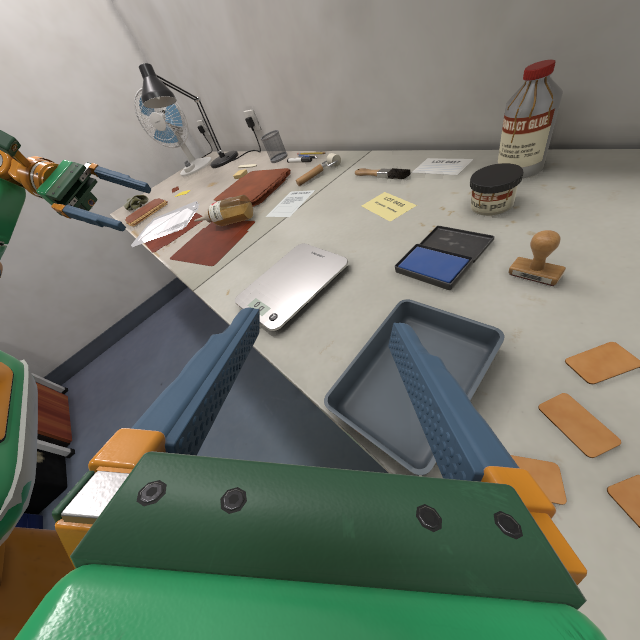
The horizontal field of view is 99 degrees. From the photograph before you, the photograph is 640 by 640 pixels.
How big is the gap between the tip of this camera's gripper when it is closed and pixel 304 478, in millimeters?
116

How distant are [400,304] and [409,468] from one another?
8.92 inches

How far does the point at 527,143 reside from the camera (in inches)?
20.52

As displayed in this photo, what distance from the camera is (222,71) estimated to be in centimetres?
121.8

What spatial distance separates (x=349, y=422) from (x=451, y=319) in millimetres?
200

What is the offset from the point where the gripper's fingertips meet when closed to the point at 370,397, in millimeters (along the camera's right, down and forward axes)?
(66, 102, 205)

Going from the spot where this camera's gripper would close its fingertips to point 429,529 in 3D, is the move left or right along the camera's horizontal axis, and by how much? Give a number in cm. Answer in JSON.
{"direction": "right", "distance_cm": 1.7}

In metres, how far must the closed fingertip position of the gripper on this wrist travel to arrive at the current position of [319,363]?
0.279

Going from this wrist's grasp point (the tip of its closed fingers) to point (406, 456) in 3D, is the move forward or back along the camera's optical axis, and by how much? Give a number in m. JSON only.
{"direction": "forward", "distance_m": 0.145}

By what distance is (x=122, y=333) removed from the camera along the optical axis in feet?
6.931

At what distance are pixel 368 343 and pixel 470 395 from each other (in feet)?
0.462

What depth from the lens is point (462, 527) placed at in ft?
0.165

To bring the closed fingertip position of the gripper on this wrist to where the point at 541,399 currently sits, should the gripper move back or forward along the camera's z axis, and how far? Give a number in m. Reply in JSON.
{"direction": "forward", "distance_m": 0.140}

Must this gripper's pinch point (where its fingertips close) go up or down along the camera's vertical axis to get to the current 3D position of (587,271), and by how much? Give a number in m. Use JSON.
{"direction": "up", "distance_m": 0.074}

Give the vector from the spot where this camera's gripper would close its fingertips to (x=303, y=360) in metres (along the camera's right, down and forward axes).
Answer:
(-0.031, 0.063, 0.285)

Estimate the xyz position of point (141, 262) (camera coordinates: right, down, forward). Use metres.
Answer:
(-1.326, -0.427, 2.018)

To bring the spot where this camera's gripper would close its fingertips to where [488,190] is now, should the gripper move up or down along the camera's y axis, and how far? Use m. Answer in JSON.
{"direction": "up", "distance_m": 0.239}

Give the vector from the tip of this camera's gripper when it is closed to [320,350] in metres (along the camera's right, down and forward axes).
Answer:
(-0.003, 0.046, 0.287)

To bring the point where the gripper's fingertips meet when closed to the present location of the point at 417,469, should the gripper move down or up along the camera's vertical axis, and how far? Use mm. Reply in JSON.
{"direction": "down", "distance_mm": 146}

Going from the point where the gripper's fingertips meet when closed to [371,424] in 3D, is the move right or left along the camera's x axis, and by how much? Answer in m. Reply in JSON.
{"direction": "right", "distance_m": 0.063}
